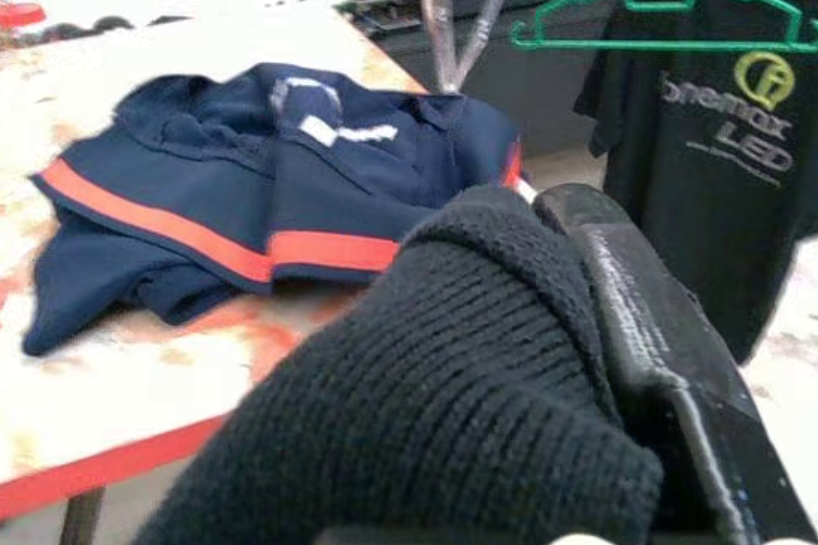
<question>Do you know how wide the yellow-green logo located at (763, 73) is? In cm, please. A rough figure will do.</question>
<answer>Maybe 7 cm.</answer>
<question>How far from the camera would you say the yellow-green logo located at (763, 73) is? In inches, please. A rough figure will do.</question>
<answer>Its depth is about 29 in.</answer>
